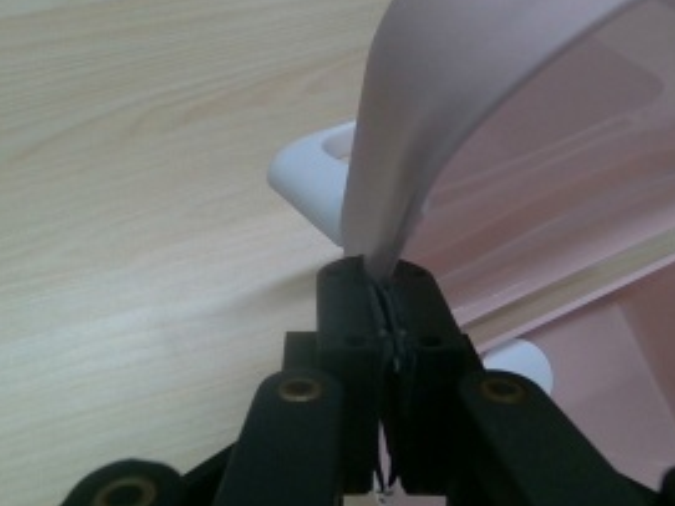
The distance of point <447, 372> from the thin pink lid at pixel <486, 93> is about 4 cm.
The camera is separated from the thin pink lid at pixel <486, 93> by 7 cm.
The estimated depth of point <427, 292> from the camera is 10 cm.
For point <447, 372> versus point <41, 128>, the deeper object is point <41, 128>.
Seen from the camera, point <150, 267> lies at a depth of 31 cm.
